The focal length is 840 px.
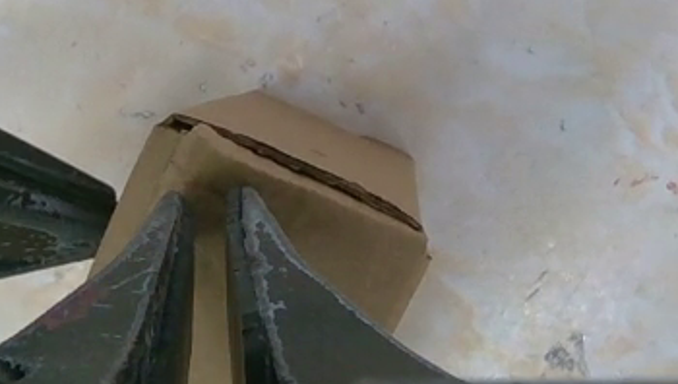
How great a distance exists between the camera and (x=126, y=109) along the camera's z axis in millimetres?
249

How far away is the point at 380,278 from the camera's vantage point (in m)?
0.15

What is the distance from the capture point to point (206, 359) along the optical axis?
155 mm

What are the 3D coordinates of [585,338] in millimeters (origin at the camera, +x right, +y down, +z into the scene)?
(67, 40, 249)

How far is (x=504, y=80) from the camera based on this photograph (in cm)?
23.9

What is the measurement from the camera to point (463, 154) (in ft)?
0.80

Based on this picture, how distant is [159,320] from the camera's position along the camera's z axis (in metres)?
0.10

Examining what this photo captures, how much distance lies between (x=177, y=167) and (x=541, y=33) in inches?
5.05

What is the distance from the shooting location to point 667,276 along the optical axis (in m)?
0.24

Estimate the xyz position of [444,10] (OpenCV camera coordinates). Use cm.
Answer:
(2.9, -5.1, 23.7)

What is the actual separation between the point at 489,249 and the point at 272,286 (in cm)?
15.5

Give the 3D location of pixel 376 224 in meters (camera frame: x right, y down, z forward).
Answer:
(0.006, 0.005, 0.152)

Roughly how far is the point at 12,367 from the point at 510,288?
192 mm

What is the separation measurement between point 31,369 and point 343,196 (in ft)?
0.28

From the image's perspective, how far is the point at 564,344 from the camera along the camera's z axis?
9.84 inches

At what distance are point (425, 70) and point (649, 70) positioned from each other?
59 mm

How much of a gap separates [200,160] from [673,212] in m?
0.15

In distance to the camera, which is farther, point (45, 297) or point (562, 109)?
point (45, 297)

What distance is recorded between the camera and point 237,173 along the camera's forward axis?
14.7 centimetres
